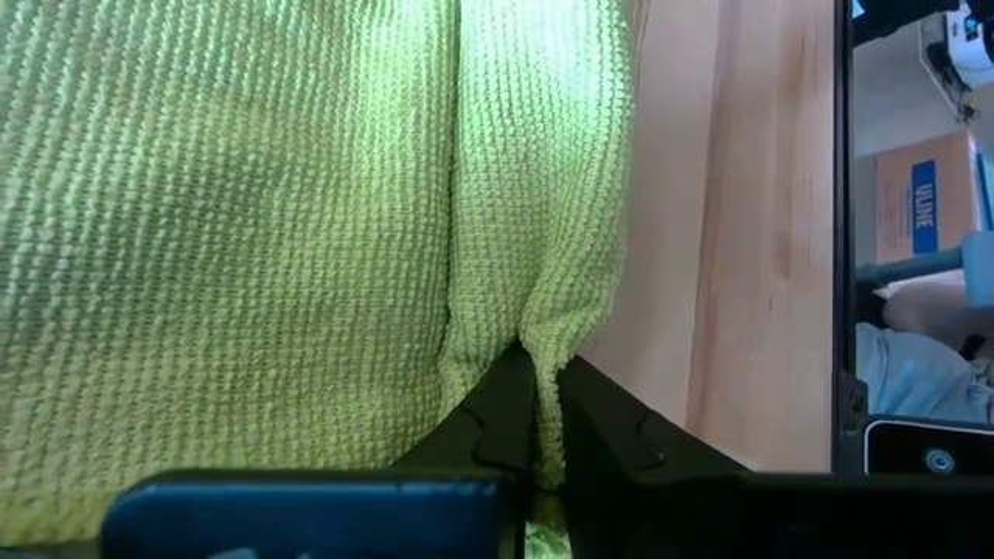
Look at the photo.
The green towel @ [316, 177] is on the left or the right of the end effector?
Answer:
left
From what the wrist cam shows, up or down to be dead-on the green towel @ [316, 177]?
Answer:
up
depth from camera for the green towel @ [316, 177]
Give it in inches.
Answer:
around 4 inches
